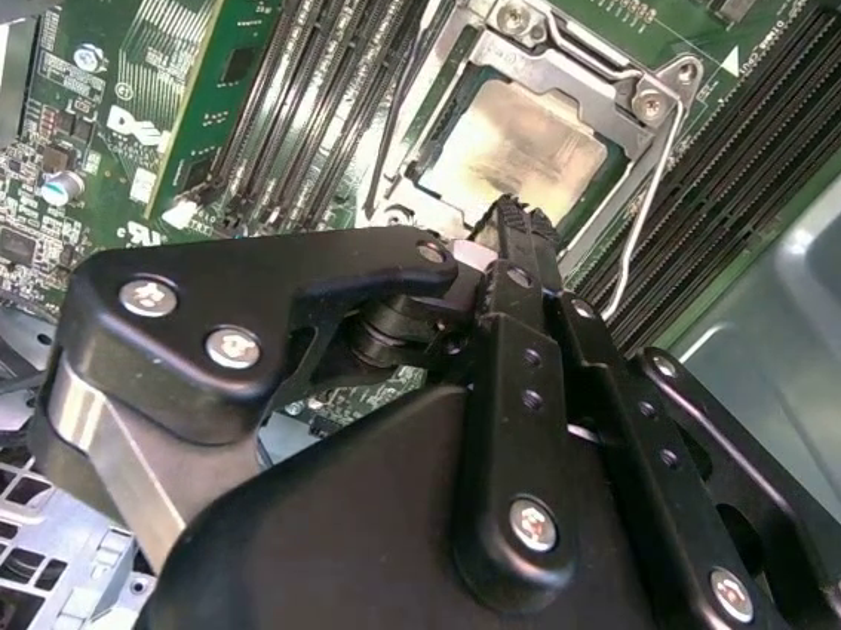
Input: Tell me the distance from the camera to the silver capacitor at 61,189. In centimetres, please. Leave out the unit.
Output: 18
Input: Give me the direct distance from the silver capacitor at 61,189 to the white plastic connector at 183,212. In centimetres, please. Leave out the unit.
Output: 4
